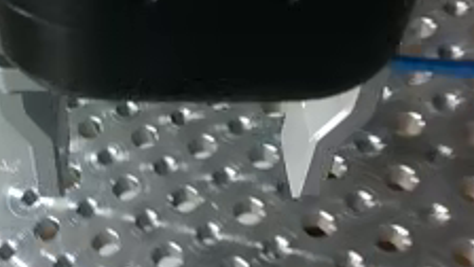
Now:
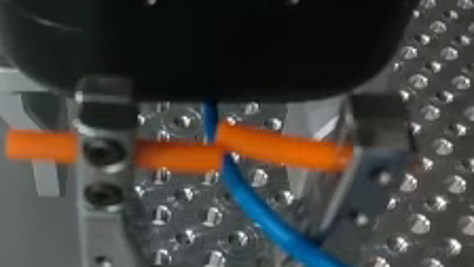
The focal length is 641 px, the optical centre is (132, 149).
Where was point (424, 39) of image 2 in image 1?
out of view
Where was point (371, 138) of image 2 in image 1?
on the gripper
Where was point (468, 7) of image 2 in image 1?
out of view
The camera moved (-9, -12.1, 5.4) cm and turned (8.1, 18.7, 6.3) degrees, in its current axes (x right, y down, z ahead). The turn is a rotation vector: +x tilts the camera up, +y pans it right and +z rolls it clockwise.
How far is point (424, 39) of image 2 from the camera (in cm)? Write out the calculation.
Match in image 1: out of view, so can't triangulate
Estimated depth ~ 32.3 cm
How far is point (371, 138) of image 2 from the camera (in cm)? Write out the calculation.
Match in image 1: it moves with the camera, so can't triangulate
Estimated depth ~ 5.7 cm
